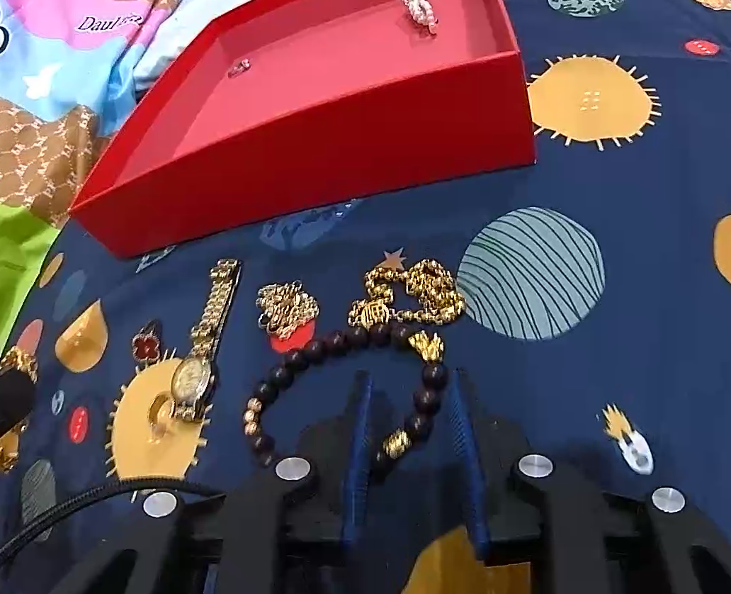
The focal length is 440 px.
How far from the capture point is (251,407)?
0.151 meters

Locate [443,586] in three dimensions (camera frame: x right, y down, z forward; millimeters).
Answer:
(19, 79, 99)

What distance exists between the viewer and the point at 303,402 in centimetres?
14.8

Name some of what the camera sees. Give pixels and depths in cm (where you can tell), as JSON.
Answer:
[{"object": "dark bead bracelet", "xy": [336, 359]}, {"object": "tray", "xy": [336, 154], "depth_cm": 16.2}, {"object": "gold pendant chain", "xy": [411, 292]}, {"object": "watch", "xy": [202, 346], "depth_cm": 17.9}, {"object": "small gold chain", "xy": [285, 307]}, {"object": "red clover charm", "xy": [146, 346], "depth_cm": 19.7}]

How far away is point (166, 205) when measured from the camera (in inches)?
7.75

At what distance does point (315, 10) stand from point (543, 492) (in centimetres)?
38.5

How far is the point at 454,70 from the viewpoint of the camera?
0.410 feet

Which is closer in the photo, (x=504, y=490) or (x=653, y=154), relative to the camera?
(x=504, y=490)

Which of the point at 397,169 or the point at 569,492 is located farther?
the point at 397,169

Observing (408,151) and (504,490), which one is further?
(408,151)

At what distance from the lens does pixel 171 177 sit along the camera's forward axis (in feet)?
0.589

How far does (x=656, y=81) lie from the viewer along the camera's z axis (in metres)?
0.155

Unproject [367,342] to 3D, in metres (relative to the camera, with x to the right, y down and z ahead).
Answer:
(0.001, 0.015, 0.149)

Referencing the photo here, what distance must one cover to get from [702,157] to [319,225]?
162 mm

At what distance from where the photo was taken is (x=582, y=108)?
0.535ft

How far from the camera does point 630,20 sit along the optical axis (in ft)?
0.609

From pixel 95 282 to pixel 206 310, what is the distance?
0.127 m

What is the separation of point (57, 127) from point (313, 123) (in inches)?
17.23
